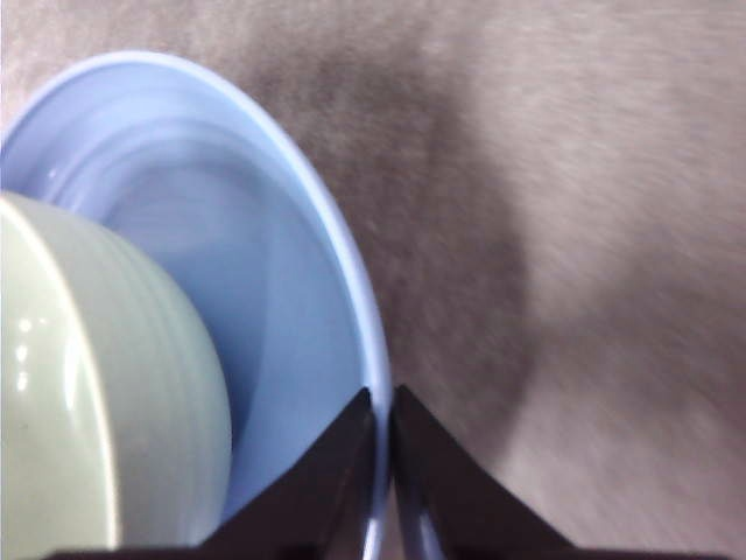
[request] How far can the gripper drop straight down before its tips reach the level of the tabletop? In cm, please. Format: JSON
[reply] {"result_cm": 3.5}
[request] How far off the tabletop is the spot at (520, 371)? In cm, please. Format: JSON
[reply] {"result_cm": 0.0}
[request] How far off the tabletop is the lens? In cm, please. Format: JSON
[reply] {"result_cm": 14.3}
